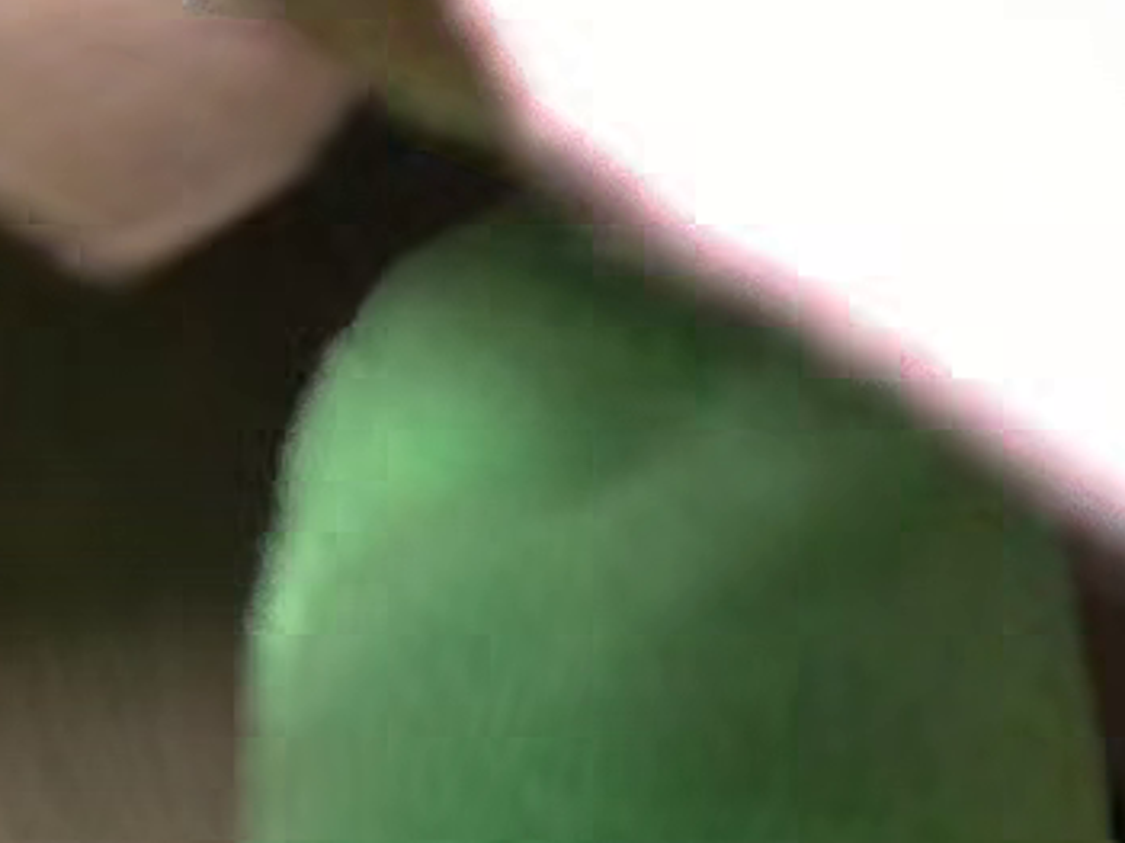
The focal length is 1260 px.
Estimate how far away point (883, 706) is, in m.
0.063
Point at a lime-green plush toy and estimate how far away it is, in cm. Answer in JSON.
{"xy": [677, 809], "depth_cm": 6.0}
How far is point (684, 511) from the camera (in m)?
0.065
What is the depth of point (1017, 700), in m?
0.067
